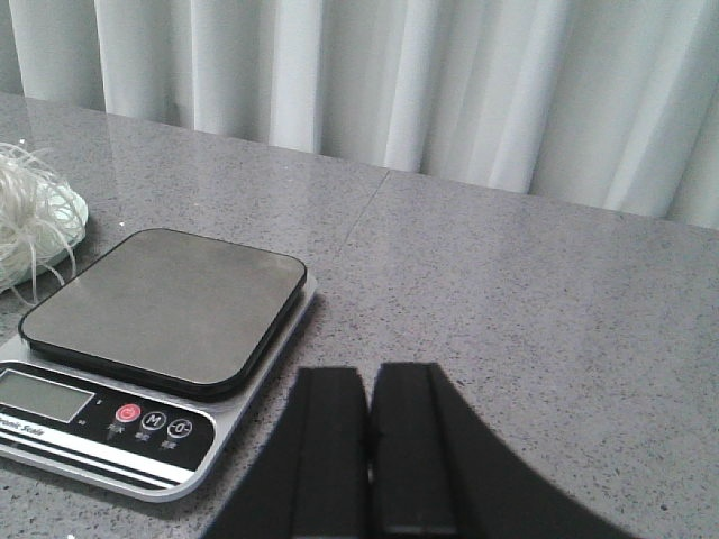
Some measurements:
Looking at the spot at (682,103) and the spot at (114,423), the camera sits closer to the spot at (114,423).
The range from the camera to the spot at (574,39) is 59 centimeters.
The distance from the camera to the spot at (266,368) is 33 centimeters.
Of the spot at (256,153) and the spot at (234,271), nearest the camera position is the spot at (234,271).
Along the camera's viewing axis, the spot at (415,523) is 8 centimeters out.
